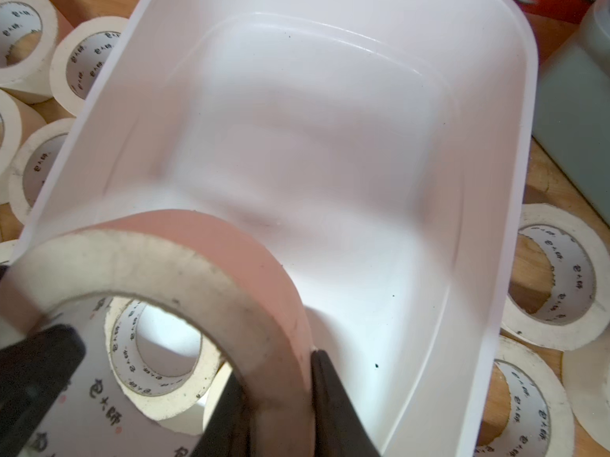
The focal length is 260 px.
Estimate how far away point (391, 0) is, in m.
0.262
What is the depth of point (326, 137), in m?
0.291
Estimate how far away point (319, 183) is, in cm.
28.3
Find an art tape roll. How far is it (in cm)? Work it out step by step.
Pixel: (574, 315)
Opposite edges: (552, 348), (576, 217)
Size in the image = √((576 − 552)² + (348 − 217)²) = 133 px
Actual size ≈ 11.1 cm
Depth = focal length × actual size ÷ size in the image = 260 × 11.1 ÷ 133 = 21.7 cm
